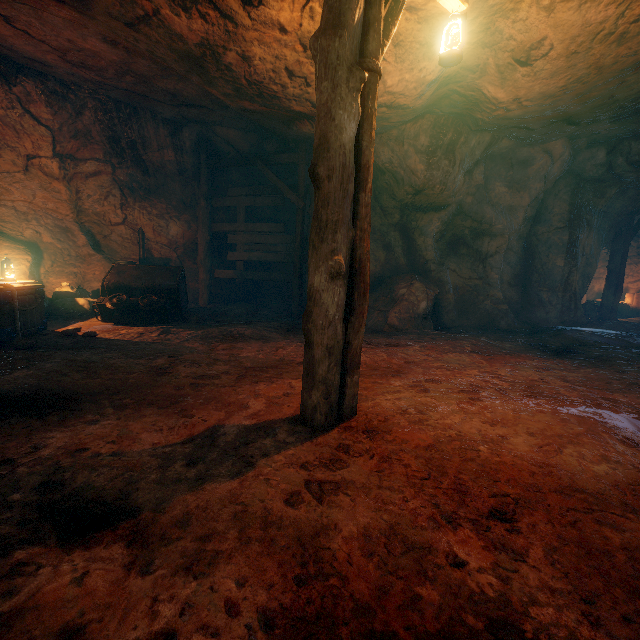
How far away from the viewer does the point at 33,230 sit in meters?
8.34

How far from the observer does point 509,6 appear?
436 centimetres

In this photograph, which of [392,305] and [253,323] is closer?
[253,323]

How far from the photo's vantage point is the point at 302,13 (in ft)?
13.7

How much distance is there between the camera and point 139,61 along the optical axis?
19.4 feet

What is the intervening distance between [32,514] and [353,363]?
7.33ft

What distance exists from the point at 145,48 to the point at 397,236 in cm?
684

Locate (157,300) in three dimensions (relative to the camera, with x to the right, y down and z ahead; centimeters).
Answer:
(-329, -39, 647)

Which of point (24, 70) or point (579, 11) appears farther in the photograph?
point (24, 70)

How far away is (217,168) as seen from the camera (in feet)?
31.8

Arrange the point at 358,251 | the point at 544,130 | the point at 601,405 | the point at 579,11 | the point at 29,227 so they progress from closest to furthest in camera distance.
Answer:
the point at 358,251
the point at 601,405
the point at 579,11
the point at 544,130
the point at 29,227

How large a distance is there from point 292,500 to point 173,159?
10.2m

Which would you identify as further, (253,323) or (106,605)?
(253,323)

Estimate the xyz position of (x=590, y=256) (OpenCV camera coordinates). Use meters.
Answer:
(9.62, -2.26, 11.38)

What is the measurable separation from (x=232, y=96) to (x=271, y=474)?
6349 millimetres

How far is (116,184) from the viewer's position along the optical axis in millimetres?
9133

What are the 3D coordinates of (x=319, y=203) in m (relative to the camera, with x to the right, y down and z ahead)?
(0.00, -0.92, 2.52)

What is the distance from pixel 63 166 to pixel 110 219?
163 centimetres

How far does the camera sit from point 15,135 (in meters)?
7.30

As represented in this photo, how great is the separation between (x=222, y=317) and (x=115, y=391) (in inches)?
170

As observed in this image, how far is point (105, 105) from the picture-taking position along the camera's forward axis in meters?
7.81

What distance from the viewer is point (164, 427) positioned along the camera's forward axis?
2652mm

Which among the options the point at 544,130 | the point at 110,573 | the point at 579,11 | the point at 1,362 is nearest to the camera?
the point at 110,573
